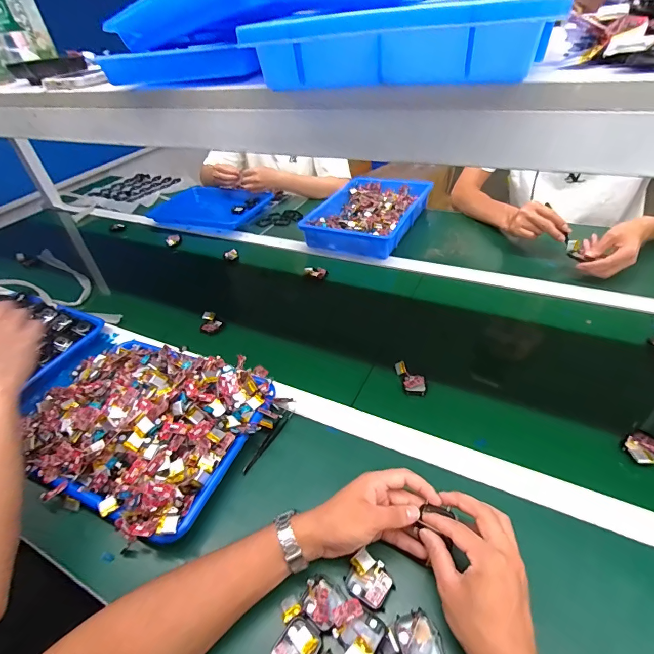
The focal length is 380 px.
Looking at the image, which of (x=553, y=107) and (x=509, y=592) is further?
(x=509, y=592)

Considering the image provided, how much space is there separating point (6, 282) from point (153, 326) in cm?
40.0

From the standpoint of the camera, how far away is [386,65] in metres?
0.262

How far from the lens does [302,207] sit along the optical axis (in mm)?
1178

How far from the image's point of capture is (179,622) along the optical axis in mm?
339

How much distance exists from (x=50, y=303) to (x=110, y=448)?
456 mm

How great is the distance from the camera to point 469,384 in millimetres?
1104

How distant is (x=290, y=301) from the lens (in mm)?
1767

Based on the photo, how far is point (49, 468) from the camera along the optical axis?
484 millimetres

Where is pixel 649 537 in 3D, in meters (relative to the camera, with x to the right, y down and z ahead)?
(0.344, 0.225, 0.402)

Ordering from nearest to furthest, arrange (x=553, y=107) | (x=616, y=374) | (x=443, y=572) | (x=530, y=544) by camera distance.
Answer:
(x=553, y=107)
(x=443, y=572)
(x=530, y=544)
(x=616, y=374)

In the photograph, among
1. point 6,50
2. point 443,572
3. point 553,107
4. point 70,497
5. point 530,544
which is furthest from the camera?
point 6,50

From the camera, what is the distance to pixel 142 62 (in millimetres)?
344

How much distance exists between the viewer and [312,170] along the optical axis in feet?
4.020

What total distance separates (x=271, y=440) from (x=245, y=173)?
860 mm

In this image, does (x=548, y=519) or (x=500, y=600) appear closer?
(x=500, y=600)

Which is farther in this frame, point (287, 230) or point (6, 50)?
point (287, 230)

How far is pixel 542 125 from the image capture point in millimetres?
255

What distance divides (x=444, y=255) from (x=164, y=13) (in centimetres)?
68.3

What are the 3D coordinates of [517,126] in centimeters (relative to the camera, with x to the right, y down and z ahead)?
(13.3, -14.0, 26.3)

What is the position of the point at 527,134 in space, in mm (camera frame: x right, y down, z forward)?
(140, -135, 264)

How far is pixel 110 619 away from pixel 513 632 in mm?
344

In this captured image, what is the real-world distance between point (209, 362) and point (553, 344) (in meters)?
1.003
